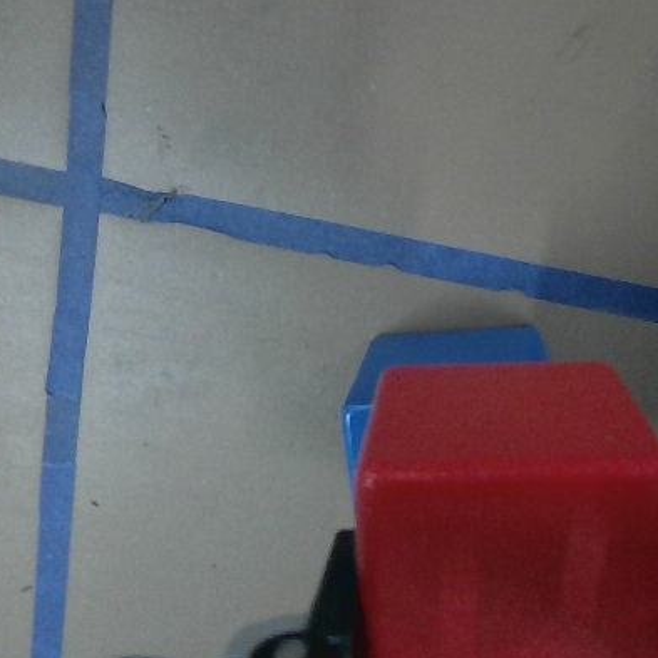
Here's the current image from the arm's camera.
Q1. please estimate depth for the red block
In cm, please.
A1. About 12.1 centimeters.

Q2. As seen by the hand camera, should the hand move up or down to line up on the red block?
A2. Up.

